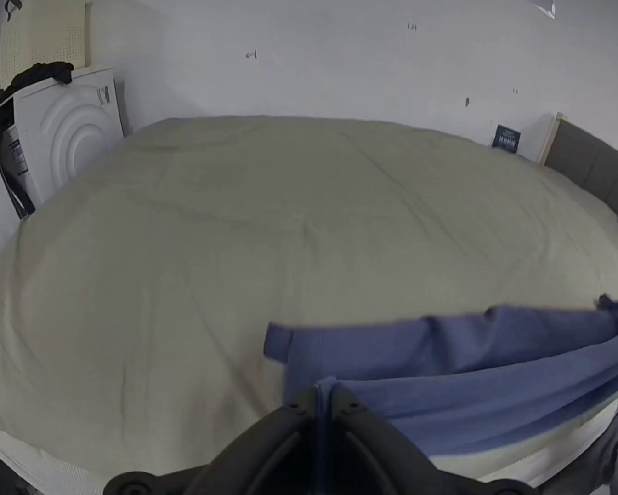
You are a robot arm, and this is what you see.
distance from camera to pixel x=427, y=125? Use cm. Roughly 106.1 centimeters.
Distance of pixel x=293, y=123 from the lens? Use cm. Roughly 81.0 centimeters from the viewpoint.
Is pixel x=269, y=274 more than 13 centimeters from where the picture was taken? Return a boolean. True
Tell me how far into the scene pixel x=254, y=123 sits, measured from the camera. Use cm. It's about 79.4 centimeters away.
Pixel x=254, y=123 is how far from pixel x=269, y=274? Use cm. They're about 69.7 centimeters apart.
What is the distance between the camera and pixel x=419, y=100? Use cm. Depth: 99.3 centimeters.
